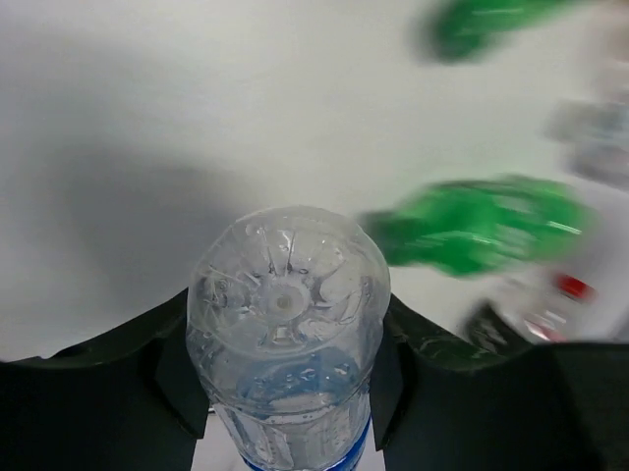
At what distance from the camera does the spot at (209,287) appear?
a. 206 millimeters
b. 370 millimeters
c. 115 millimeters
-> c
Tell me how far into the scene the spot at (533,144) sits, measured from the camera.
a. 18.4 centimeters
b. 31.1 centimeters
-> b
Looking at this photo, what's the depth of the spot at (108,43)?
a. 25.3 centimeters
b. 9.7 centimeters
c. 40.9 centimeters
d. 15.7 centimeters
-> d
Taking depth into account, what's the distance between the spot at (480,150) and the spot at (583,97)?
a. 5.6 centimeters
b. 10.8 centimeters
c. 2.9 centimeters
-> b
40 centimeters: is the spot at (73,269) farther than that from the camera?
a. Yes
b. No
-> b
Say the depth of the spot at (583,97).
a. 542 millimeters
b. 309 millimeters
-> b
